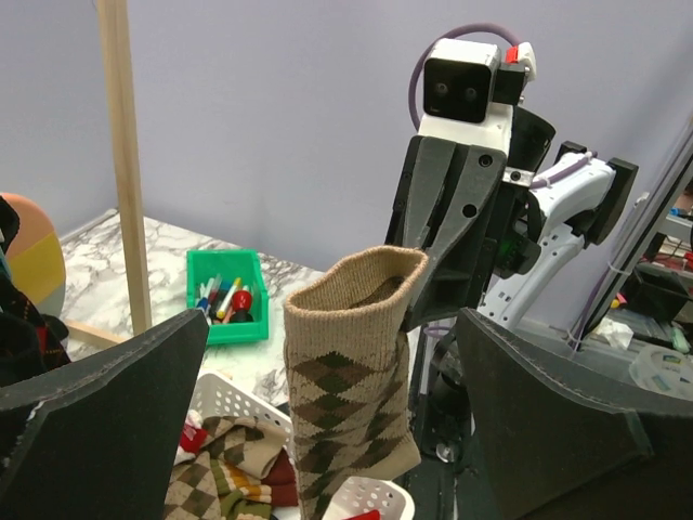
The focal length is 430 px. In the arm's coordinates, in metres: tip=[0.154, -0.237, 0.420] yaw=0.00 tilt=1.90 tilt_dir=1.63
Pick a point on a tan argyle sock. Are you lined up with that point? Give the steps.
Tan argyle sock: at (344, 347)
Going straight down, the gripper lands at: (330, 321)
Gap right in the image ≈ 0.007 m
Gap up in the image ≈ 0.005 m, ignoring height (the point only appears below the landing spot because of the viewpoint)
Image right, in the arm's axes = (cos(yaw), sin(yaw)) = (cos(0.00), sin(0.00)) = (1.000, 0.000)
Image up, in the arm's axes = (-sin(yaw), cos(yaw)) = (0.000, 1.000)
Move = gap right × image right + gap up × image up = 0.007 × (1.000, 0.000) + 0.005 × (0.000, 1.000) = (0.007, 0.005) m
Target = tip + move = (0.154, -0.237) + (0.007, 0.005) = (0.161, -0.232) m
Distance to move = √(0.007² + 0.005²) = 0.009 m
Lined up (within 0.02 m)? 0.009 < 0.02, so yes
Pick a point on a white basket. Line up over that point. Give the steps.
White basket: at (218, 398)
Going straight down, the gripper lands at: (330, 321)
Gap right in the image ≈ -0.103 m
Gap up in the image ≈ 0.258 m, ignoring height (the point only appears below the landing spot because of the viewpoint)
Image right, in the arm's axes = (cos(yaw), sin(yaw)) = (cos(0.00), sin(0.00)) = (1.000, 0.000)
Image up, in the arm's axes = (-sin(yaw), cos(yaw)) = (0.000, 1.000)
Move = gap right × image right + gap up × image up = -0.103 × (1.000, 0.000) + 0.258 × (0.000, 1.000) = (-0.103, 0.258) m
Target = tip + move = (0.154, -0.237) + (-0.103, 0.258) = (0.051, 0.021) m
Distance to move = √((-0.103)² + 0.258²) = 0.278 m
Already lined up (within 0.02 m)? 0.278 ≥ 0.02, so no
